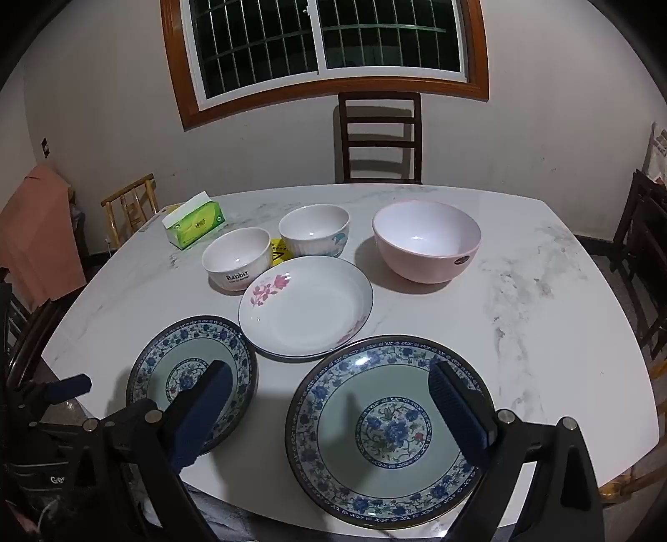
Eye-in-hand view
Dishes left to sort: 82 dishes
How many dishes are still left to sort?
There are 82 dishes left to sort.
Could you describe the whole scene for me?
A pale, marble-patterned table holds several plates and bowls along with a green pack of tissues. Two dark robot grippers reach in from the bottom of the view. Behind the table are a plain wall, a dark wooden chair and a window with bars.
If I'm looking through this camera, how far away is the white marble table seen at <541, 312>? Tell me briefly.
About 0.277 metres from the camera.
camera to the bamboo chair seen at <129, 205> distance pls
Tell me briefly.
Somewhere near 1.182 metres.
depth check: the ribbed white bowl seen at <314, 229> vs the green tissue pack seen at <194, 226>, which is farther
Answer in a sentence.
My answer is the green tissue pack.
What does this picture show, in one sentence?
It shows two dark grippers over a marble-patterned table set with patterned plates, bowls and a pack of tissues.
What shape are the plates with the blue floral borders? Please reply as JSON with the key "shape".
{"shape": "round"}
